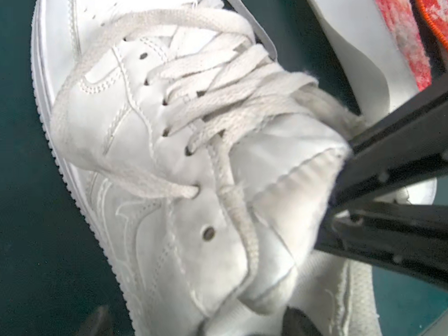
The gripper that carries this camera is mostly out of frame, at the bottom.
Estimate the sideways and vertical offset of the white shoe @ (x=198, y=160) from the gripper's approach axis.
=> left: 0.1 cm, up: 4.2 cm
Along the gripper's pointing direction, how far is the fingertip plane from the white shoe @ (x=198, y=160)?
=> 1 inch
